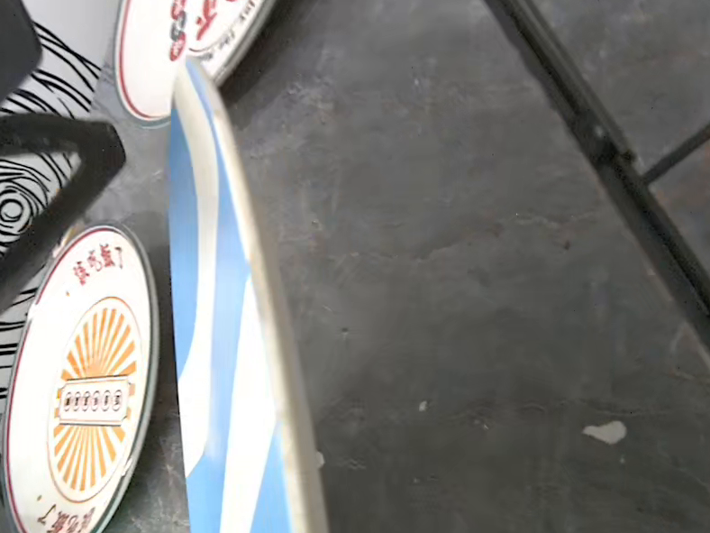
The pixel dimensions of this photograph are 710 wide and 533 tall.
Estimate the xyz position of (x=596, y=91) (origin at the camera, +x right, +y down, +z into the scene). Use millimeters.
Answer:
(76, -50, 205)

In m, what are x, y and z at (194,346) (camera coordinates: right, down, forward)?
(-0.049, 0.023, 0.178)

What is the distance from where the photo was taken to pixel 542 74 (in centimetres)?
22.1

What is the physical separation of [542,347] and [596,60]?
0.289 ft

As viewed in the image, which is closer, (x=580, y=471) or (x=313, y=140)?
(x=580, y=471)

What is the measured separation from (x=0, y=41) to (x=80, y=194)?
0.094 meters

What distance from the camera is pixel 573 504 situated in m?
0.171

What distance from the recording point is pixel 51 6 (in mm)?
552

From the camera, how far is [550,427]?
18.2cm

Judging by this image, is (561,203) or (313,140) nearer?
(561,203)

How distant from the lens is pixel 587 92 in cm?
20.7

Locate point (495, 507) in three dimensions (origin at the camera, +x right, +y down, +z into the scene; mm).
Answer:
(44, 72, 186)

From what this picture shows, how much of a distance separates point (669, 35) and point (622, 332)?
84 mm

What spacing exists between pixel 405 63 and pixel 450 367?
126 mm

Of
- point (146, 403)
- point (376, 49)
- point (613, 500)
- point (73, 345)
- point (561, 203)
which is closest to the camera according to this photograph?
point (613, 500)

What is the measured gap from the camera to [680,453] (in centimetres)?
15.8

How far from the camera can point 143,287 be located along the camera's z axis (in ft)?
1.156

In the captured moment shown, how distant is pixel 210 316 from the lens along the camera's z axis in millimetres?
152

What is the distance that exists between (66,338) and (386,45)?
0.977 feet

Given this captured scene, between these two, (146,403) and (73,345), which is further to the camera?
(73,345)

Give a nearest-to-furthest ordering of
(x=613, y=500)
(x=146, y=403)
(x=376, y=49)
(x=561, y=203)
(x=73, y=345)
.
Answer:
(x=613, y=500), (x=561, y=203), (x=376, y=49), (x=146, y=403), (x=73, y=345)

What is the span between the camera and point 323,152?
29.0 centimetres

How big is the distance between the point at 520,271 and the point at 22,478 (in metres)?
0.371
